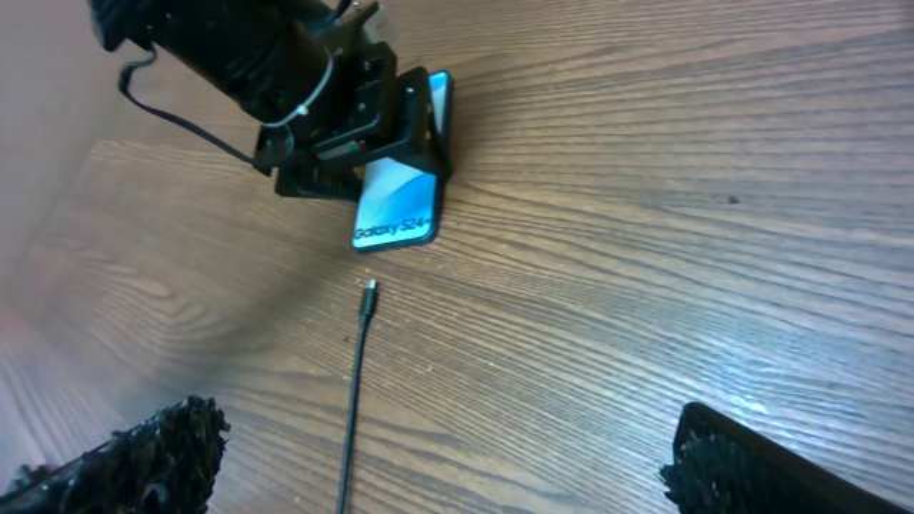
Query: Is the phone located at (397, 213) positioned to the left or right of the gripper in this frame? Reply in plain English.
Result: That's left.
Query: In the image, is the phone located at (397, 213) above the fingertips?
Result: Yes.
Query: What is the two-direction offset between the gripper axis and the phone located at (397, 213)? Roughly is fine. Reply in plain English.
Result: You'd move 2 in left and 2 in down.
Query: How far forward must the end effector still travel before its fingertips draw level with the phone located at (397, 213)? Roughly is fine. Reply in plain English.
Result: Approximately 10 in.
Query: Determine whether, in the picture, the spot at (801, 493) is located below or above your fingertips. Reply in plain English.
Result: In the picture, the spot at (801, 493) is below the fingertips.
